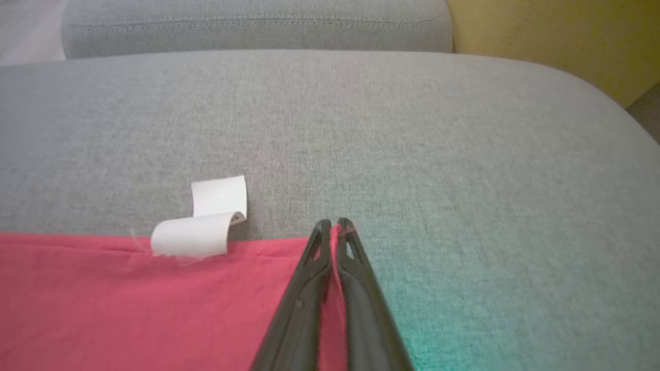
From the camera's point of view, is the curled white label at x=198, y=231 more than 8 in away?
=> no
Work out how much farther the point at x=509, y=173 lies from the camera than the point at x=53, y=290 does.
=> Taking the point at x=53, y=290 as the reference, the point at x=509, y=173 is farther away by 2.1 in.
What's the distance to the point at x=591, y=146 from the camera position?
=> The distance from the camera to the point at x=591, y=146 is 6.8 in.
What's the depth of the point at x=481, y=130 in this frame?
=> The point at x=481, y=130 appears at a camera distance of 6.6 in.
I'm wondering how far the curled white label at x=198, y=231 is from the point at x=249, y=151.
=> The point at x=249, y=151 and the curled white label at x=198, y=231 sit about 2.2 in from each other.
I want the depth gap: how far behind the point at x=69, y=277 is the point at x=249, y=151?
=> The extra depth of the point at x=249, y=151 over the point at x=69, y=277 is 1.7 in.
